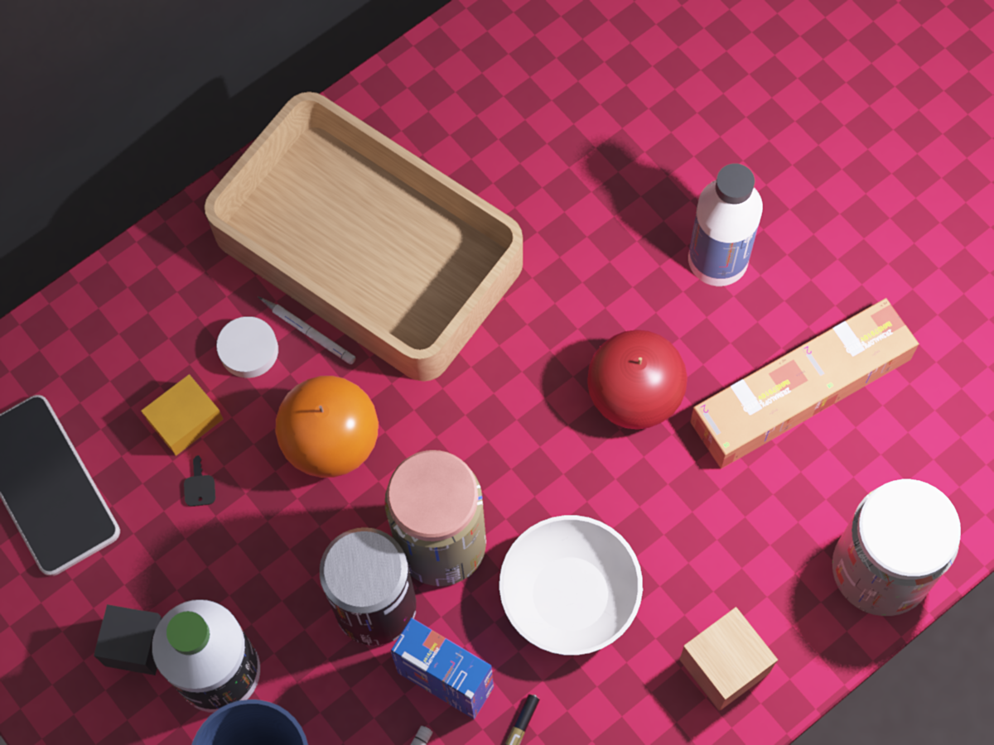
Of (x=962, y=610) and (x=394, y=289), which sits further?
(x=962, y=610)

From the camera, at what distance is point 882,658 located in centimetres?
149.8

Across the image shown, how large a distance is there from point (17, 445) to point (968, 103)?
877 millimetres

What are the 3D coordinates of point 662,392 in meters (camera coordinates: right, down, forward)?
(0.133, 0.016, 1.510)

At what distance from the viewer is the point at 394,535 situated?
4.725 ft

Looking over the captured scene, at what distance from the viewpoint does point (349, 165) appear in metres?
1.656

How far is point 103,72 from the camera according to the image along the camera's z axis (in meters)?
1.581

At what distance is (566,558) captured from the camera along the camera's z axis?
152.8cm

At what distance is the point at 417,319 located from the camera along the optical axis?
160.4cm

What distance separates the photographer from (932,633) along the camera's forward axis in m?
2.336

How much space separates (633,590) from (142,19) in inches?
24.38

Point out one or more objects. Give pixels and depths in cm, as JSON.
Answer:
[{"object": "block", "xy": [727, 659], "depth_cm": 144.9}, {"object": "key", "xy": [199, 487], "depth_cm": 155.6}]

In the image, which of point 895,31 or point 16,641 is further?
point 895,31

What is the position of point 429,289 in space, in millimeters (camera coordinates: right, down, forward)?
(-58, -71, 1614)

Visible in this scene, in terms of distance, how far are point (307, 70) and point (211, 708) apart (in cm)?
65.0

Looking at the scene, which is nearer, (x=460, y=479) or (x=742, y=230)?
(x=460, y=479)

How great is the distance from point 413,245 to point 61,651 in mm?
451

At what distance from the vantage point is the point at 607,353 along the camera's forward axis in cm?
152.2
